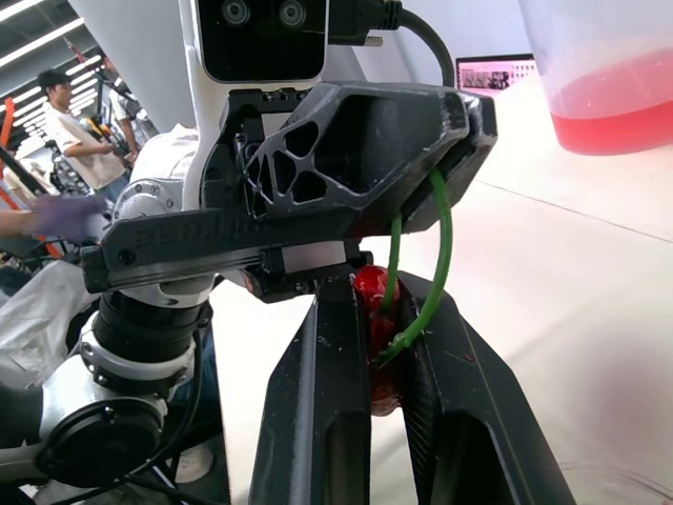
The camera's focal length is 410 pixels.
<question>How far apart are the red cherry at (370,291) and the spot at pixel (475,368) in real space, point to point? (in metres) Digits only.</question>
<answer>0.023</answer>
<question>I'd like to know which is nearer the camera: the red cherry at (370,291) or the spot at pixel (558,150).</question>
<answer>red cherry at (370,291)</answer>
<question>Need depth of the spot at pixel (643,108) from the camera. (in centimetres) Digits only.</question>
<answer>39.7</answer>
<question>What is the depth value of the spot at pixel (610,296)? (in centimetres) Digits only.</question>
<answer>28.9</answer>
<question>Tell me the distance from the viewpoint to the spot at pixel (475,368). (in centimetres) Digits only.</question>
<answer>6.3</answer>
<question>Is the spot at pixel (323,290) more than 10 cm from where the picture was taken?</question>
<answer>nope</answer>
